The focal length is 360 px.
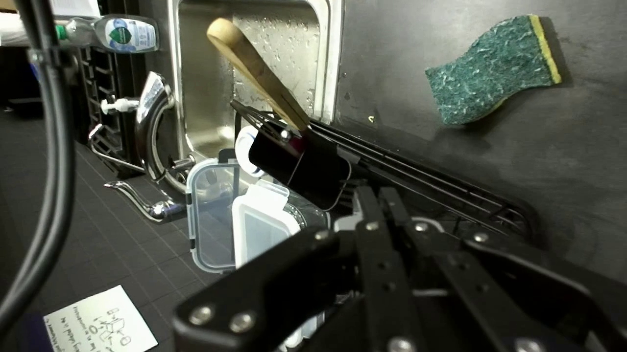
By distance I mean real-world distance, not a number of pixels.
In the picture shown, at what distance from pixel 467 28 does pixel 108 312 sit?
27.30 inches

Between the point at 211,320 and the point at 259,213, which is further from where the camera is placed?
the point at 259,213

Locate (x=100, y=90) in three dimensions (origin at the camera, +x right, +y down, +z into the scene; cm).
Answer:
(-65.1, -26.1, 109.5)

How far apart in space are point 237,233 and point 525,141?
358 millimetres

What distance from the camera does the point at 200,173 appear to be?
0.529 meters

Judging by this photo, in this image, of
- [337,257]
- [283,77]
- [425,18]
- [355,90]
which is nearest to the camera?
[337,257]

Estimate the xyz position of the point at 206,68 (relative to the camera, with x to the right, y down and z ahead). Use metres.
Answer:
(-0.280, -0.281, 0.936)

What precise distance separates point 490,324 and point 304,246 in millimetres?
56

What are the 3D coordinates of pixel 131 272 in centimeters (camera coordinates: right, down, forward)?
(-36.5, 19.3, 71.9)

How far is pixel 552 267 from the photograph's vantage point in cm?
10.5

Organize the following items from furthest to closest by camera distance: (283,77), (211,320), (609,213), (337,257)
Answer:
1. (283,77)
2. (609,213)
3. (337,257)
4. (211,320)

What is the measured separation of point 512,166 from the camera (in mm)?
380

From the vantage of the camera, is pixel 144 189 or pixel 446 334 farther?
pixel 144 189

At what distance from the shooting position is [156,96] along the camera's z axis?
1.930ft

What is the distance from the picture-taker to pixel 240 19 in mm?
874

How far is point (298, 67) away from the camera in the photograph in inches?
30.30

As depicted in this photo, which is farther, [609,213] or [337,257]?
[609,213]

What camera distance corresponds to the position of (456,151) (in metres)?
0.421

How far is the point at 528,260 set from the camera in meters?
0.108

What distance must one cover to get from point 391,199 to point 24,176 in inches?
62.82

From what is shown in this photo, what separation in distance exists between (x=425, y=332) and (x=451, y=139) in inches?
14.95

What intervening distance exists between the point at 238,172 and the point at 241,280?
1.534ft

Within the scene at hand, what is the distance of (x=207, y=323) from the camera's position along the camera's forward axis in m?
0.082
